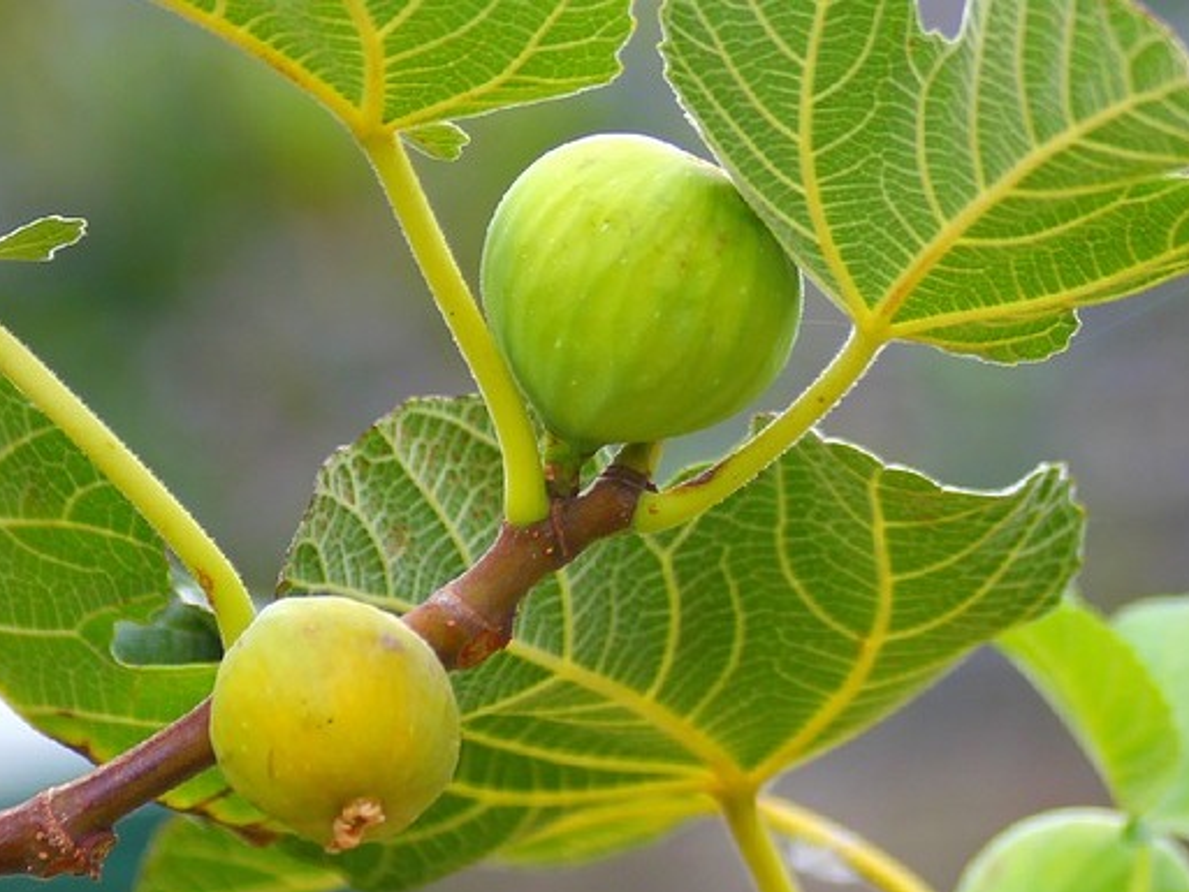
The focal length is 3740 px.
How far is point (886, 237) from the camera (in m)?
0.440
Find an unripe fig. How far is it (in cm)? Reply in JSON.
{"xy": [633, 293], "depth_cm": 44.0}
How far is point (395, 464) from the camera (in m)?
0.473
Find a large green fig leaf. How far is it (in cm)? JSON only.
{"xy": [675, 629], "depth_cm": 50.2}
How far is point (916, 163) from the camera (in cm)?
43.5
